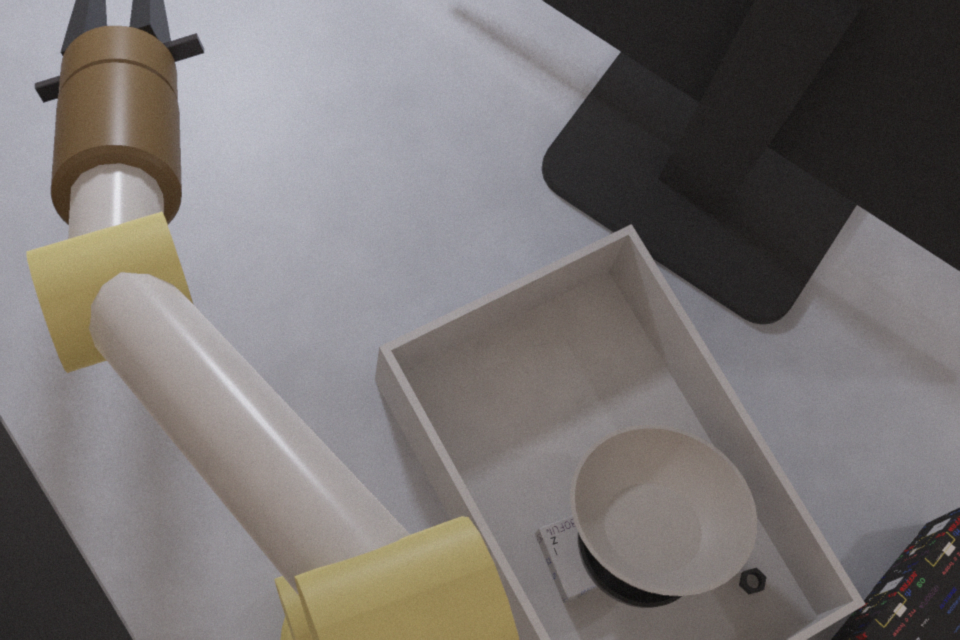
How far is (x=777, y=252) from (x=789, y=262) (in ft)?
0.04

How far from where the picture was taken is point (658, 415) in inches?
40.27

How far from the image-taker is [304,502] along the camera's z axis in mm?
542

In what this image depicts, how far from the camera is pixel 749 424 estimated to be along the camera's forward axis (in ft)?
3.12

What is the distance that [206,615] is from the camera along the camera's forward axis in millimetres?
943

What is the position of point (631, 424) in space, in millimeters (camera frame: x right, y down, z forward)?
(109, 75, 1018)

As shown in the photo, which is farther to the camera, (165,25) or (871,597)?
(871,597)

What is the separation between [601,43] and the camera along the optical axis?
112.5 centimetres

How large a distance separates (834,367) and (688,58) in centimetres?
26.0

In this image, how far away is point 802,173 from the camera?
1094 millimetres

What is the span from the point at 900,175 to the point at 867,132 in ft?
0.13

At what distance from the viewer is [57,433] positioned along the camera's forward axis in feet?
3.19

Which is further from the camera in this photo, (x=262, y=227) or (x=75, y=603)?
(x=75, y=603)

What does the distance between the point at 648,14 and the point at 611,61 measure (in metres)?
0.16

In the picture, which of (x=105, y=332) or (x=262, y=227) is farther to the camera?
(x=262, y=227)

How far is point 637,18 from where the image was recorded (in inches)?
38.38

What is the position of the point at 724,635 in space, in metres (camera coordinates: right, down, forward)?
(0.169, 0.218, 0.975)
